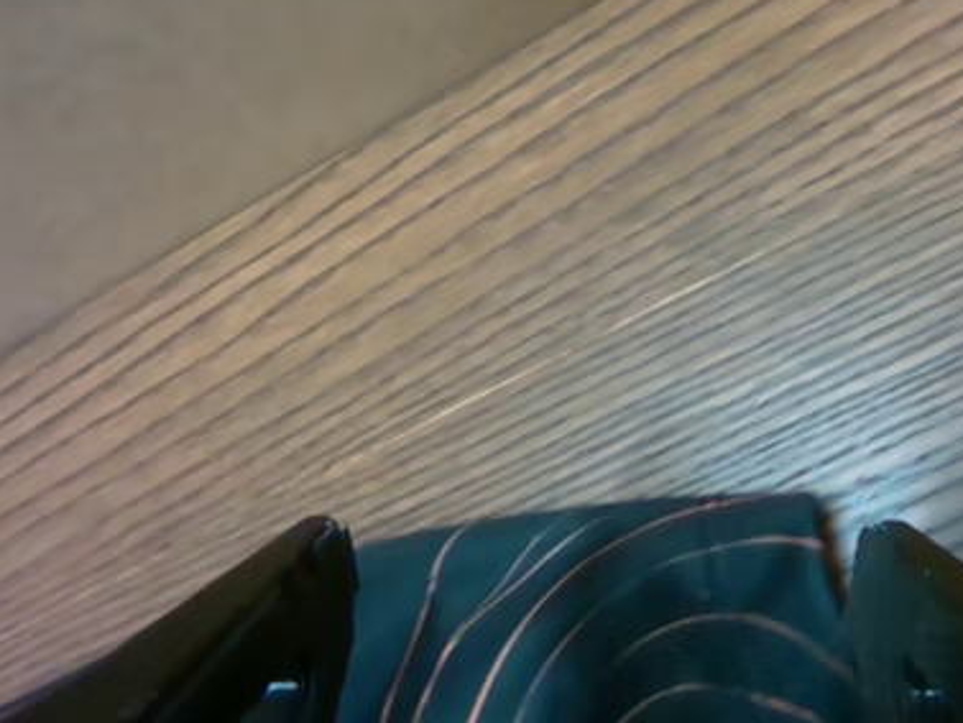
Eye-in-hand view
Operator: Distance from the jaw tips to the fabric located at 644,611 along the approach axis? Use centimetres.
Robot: The fabric located at 644,611 lies ahead of the gripper tips, along the gripper axis, by 3 centimeters.
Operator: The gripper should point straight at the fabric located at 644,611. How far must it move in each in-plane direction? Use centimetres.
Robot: To point right at the fabric located at 644,611, I need to shift 1 centimeter to the right and 4 centimeters down.
